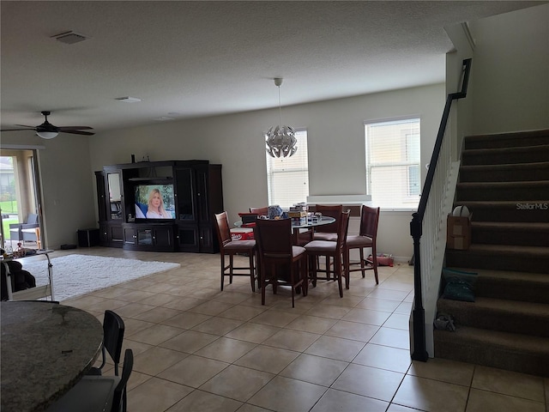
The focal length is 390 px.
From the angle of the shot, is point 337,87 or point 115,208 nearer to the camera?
point 337,87

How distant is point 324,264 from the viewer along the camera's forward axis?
608 cm

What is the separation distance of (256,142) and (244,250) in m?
3.03

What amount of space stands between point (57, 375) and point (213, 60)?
11.5 feet

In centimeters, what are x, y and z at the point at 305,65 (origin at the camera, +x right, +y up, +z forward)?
(35, 157, 434)

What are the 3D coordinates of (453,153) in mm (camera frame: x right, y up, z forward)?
(1874, 553, 4070)

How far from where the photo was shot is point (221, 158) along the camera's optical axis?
7.72m

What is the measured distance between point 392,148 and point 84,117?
5.40 meters

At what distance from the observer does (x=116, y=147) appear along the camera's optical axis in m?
9.08

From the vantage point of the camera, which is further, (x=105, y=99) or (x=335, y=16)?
(x=105, y=99)

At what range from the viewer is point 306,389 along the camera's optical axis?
2.55 m

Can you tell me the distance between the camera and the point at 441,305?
3004mm

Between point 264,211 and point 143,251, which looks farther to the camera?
point 143,251

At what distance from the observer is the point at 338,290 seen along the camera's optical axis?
4691 millimetres

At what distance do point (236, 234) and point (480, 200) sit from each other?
403cm

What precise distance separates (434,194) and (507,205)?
88 cm

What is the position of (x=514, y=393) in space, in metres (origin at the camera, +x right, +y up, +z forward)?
(1.46, -1.14, 2.36)

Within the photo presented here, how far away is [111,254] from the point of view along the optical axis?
786cm

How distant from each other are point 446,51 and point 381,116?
199 centimetres

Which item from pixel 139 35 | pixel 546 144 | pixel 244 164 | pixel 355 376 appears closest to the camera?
pixel 355 376

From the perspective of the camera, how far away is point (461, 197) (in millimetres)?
3967

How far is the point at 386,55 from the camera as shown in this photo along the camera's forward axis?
4117 mm

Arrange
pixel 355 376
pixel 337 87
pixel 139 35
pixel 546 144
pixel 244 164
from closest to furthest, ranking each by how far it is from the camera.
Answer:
pixel 355 376 < pixel 139 35 < pixel 546 144 < pixel 337 87 < pixel 244 164
